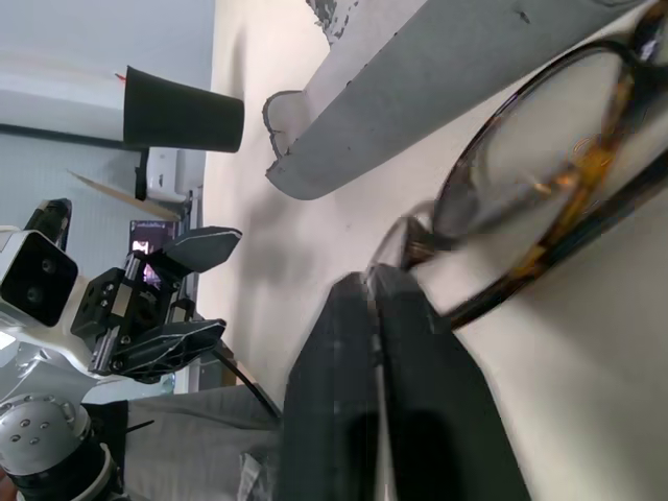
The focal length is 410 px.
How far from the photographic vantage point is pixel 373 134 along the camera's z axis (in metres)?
0.15

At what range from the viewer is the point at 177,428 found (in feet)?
2.78

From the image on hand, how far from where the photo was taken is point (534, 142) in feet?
0.34

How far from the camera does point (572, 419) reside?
9.3 centimetres

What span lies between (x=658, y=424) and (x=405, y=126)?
10.6 centimetres

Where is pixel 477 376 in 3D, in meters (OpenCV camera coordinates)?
(0.023, 0.019, 0.062)

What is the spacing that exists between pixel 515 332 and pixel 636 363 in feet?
0.09

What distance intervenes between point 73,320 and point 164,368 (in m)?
0.07

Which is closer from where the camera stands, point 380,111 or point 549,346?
point 549,346

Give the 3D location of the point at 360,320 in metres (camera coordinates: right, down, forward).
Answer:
(0.005, 0.012, 0.070)

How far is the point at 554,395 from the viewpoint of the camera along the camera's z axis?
0.317ft

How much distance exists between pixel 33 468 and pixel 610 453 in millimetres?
396

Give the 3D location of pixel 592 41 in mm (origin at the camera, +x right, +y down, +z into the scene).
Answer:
(61, -48, 94)

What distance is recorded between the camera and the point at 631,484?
0.268 ft

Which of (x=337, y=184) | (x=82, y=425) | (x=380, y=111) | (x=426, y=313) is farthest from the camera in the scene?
(x=82, y=425)

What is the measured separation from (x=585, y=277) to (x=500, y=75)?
2.36 inches

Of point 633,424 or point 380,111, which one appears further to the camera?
point 380,111

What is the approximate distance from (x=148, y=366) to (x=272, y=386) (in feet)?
0.37

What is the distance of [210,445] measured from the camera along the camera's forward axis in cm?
84.9

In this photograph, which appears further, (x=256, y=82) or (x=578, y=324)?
(x=256, y=82)

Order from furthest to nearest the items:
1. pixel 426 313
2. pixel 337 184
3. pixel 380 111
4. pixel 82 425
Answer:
pixel 82 425 > pixel 337 184 > pixel 380 111 > pixel 426 313

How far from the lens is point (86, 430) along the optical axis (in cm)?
35.8

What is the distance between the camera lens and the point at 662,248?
3.02 inches
